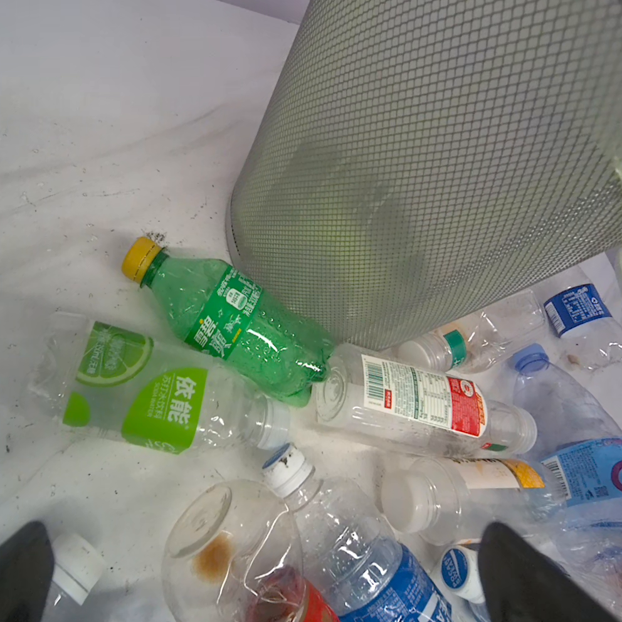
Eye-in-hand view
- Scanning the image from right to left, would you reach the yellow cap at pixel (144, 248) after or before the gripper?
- after
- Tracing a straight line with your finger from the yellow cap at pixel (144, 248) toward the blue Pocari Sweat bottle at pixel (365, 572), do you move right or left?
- right
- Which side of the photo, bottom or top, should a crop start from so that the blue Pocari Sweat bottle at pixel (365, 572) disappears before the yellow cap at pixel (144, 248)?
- bottom
